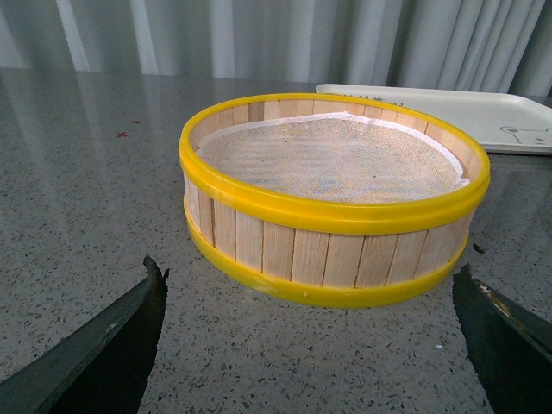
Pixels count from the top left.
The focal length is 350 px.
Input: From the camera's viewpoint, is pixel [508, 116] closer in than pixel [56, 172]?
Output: No
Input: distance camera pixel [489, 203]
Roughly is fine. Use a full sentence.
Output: From the lens, pixel [489, 203] is about 31 centimeters away.
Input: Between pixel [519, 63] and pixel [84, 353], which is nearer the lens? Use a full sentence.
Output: Looking at pixel [84, 353] and pixel [519, 63], the camera sits closer to pixel [84, 353].
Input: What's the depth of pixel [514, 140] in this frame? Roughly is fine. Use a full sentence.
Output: The range from the camera to pixel [514, 140] is 47 centimeters.
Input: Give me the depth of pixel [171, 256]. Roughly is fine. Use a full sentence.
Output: Measured from the camera, pixel [171, 256] is 23 centimeters away.
